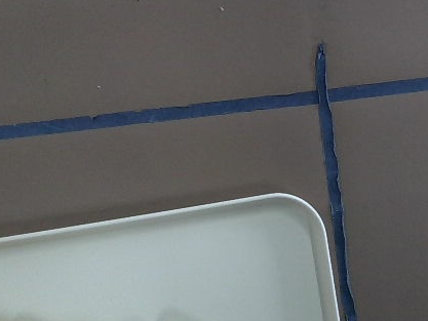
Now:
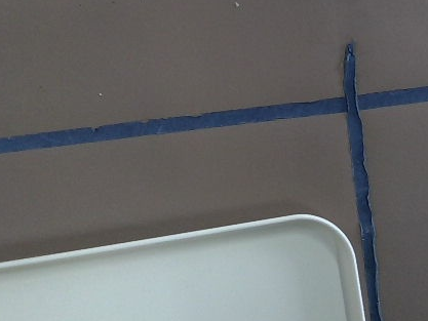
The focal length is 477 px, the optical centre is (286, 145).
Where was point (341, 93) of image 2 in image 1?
[313, 87]
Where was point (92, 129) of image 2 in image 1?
[91, 117]
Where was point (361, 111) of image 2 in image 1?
[331, 103]
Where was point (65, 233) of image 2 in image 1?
[63, 211]
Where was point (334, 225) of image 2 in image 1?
[306, 202]
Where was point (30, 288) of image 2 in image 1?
[30, 262]
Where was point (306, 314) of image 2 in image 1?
[282, 285]
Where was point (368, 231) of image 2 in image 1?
[338, 210]
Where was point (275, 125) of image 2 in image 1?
[255, 115]
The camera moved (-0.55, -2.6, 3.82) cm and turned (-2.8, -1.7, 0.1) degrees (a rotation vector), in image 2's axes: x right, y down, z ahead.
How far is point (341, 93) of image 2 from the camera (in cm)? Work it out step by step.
In image 1: (313, 87)
Lens distortion: small
Corrected for the turn = (313, 87) rotated by (2.8, 1.7, -0.1) degrees = (327, 63)
Shift in y = 63 − 93 = -30 px
Pixels from centre = 63 − 145 = -82 px
Depth = (focal length × move down − pixels from centre × move ahead) ÷ shift = (477 × (-2.6) − (-82) × 3.82) ÷ (-30) = (-1240.2 − (-313.24)) ÷ (-30) = -926.96 ÷ (-30) = 30.9 cm
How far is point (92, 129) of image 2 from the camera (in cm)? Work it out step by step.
In image 1: (91, 117)
Lens distortion: small
Corrected for the turn = (91, 117) rotated by (2.8, 1.7, -0.1) degrees = (107, 94)
Shift in y = 94 − 129 = -35 px
Pixels from centre = 94 − 145 = -51 px
Depth = (focal length × move down − pixels from centre × move ahead) ÷ shift = (477 × (-2.6) − (-51) × 3.82) ÷ (-35) = (-1240.2 − (-194.82)) ÷ (-35) = -1045.38 ÷ (-35) = 29.9 cm
